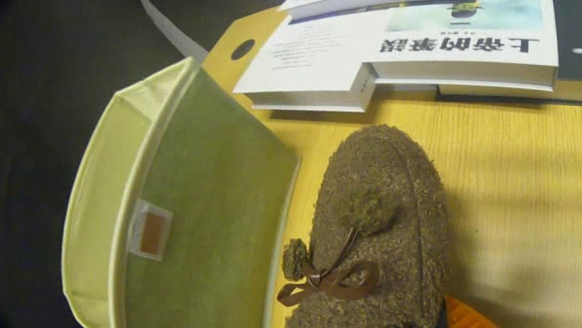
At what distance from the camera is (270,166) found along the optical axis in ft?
1.04

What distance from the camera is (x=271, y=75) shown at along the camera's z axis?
0.34m

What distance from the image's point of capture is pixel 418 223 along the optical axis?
0.390 feet

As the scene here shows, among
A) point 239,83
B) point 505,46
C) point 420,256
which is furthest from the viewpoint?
point 239,83

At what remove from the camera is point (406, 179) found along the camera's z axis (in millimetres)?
131

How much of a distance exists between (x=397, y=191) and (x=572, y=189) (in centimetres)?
17.2

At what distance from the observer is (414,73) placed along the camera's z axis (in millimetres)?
247

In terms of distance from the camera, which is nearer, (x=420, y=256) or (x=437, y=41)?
(x=420, y=256)

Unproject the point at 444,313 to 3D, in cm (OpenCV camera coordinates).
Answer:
(5.4, 6.9, 10.1)

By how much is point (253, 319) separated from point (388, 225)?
0.23 m

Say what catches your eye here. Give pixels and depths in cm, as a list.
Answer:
- fuzzy brown slipper [373,241]: 12.4 cm
- worktop [558,202]: 17.6 cm

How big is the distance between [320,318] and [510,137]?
0.758 ft

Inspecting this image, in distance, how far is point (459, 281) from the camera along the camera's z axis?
0.661 ft

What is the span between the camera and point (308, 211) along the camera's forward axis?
1.039ft

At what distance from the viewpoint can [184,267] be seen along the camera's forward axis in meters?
0.23

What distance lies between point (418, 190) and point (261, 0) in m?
0.71

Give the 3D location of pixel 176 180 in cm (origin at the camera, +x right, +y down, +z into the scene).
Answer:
(-8.8, 1.3, 22.7)

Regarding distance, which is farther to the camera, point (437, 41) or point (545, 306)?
point (437, 41)
